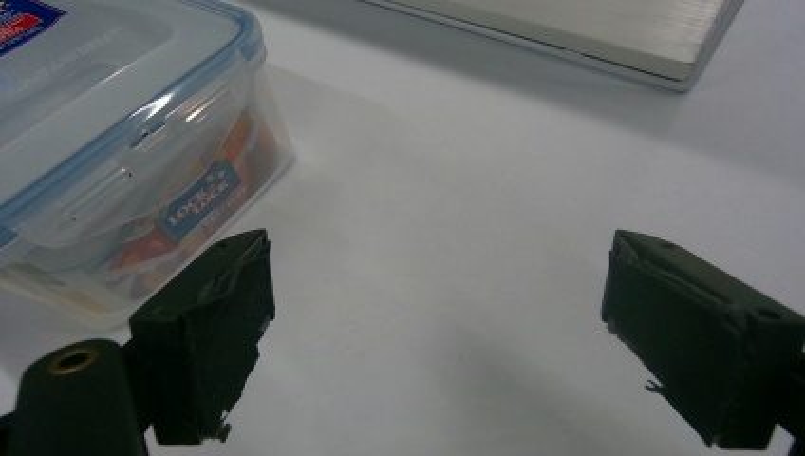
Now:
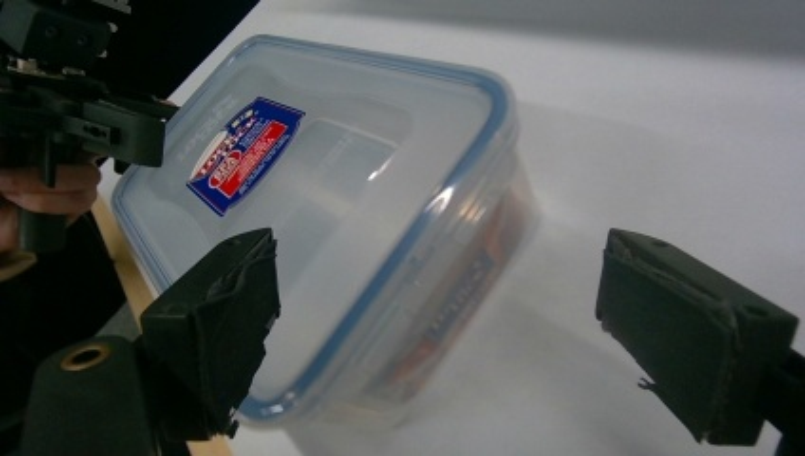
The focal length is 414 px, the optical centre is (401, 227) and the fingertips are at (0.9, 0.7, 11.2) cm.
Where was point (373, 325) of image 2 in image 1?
[84, 177]
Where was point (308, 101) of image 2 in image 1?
[73, 5]
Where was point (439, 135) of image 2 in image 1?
[187, 47]
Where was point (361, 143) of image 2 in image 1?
[119, 43]
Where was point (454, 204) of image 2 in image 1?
[183, 98]
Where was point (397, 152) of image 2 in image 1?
[147, 55]
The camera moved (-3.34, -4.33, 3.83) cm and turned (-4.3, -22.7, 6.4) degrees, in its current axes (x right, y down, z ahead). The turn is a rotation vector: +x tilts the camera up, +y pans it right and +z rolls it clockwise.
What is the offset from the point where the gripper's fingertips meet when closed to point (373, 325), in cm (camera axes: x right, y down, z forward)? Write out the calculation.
Same point in image 1: (84, 177)
Lens distortion: small
With the camera's turn undone = (84, 177) rotated by (4.3, 22.7, -6.4) degrees = (286, 178)
Shift in y = 178 - 325 = -147 px
Pixels from centre = 178 - 227 = -49 px
Depth = (focal length * move down - pixels from centre * move ahead) / shift = (414 * (-4.33) - (-49) * 3.83) / (-147) = (-1792.62 - (-187.67)) / (-147) = -1604.95 / (-147) = 10.9 cm
Right of the camera = (x - centre x) * depth / focal length = (373 - 401) * 10.9 / 414 = -0.7 cm
Down from the camera = (y - centre y) * depth / focal length = (325 - 227) * 10.9 / 414 = 2.6 cm
Offset = (right, down, depth) - fingertips = (-0.7, 2.6, 10.9) - (0.9, 0.7, 11.2) = (-1.6, 1.9, -0.3) cm
If I closed now, would that point be between the fingertips? maybe
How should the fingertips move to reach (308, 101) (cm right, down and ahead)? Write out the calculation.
Same point in image 1: (73, 5)
Lens distortion: small
With the camera's turn undone = (73, 5) rotated by (4.3, 22.7, -6.4) degrees = (259, 37)
Shift in y = 37 - 101 = -64 px
Pixels from centre = 37 - 227 = -190 px
Depth = (focal length * move down - pixels from centre * move ahead) / shift = (414 * (-4.33) - (-190) * 3.83) / (-64) = (-1792.62 - (-727.7)) / (-64) = -1064.92 / (-64) = 16.6 cm
Right of the camera = (x - centre x) * depth / focal length = (308 - 401) * 16.6 / 414 = -3.7 cm
Down from the camera = (y - centre y) * depth / focal length = (101 - 227) * 16.6 / 414 = -5.1 cm
Offset = (right, down, depth) - fingertips = (-3.7, -5.1, 16.6) - (0.9, 0.7, 11.2) = (-4.6, -5.8, 5.4) cm
If I closed now, would that point be between the fingertips? no
